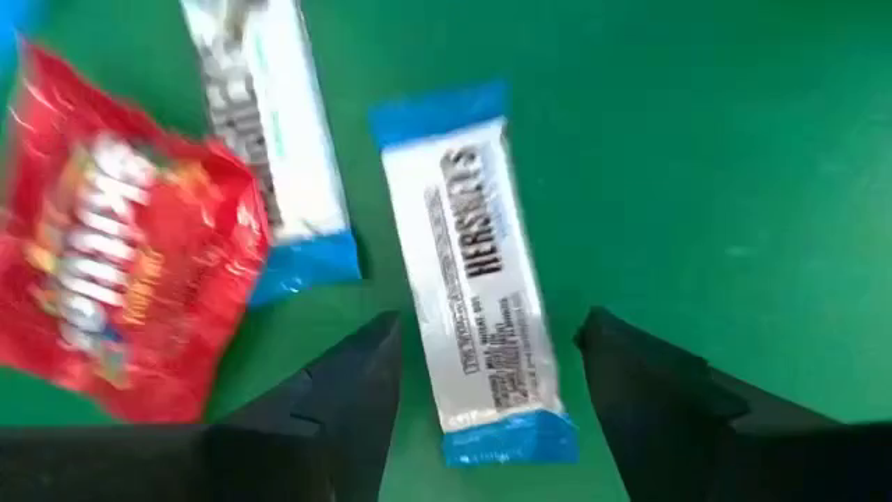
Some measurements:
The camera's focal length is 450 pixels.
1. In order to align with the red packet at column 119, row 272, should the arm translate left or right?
Left
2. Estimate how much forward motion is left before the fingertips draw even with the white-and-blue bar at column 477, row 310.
0.8 centimeters
